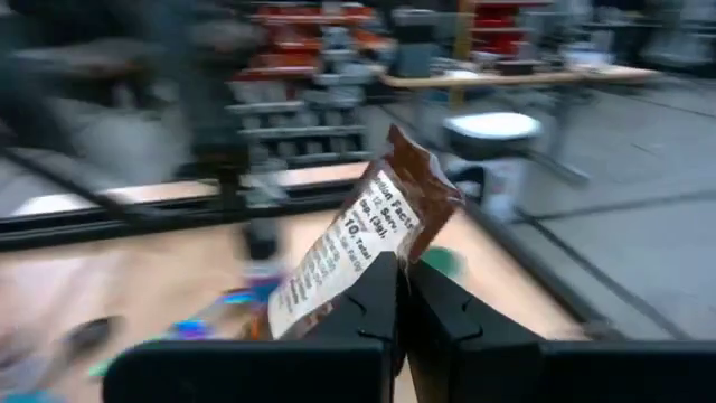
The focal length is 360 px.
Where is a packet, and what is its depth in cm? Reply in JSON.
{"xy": [398, 207], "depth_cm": 11.0}
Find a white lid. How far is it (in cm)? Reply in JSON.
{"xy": [500, 124], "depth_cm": 188.5}
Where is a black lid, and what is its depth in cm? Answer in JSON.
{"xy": [260, 230], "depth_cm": 34.4}
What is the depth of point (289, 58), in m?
2.022
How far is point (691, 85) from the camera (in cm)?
448.4
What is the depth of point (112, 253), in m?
0.504
